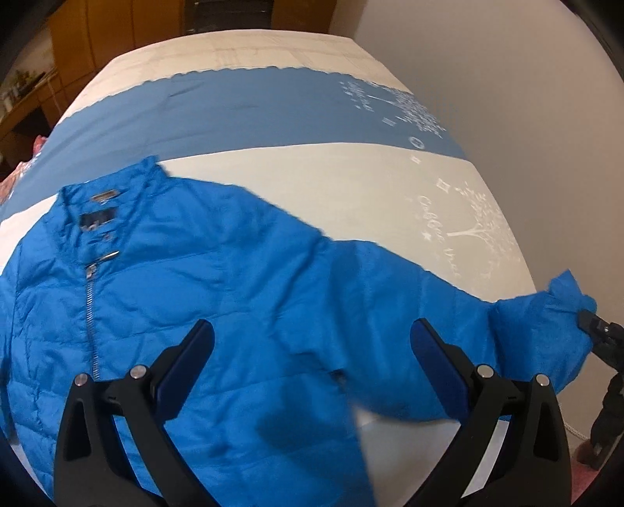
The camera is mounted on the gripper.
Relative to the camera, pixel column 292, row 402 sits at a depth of 170 mm.
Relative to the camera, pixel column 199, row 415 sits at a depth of 150 mm.
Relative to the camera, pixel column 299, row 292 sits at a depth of 215 mm.
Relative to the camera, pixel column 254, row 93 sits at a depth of 365 mm.
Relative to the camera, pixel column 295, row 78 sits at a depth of 416 mm.
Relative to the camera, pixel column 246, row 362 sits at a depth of 178 mm.
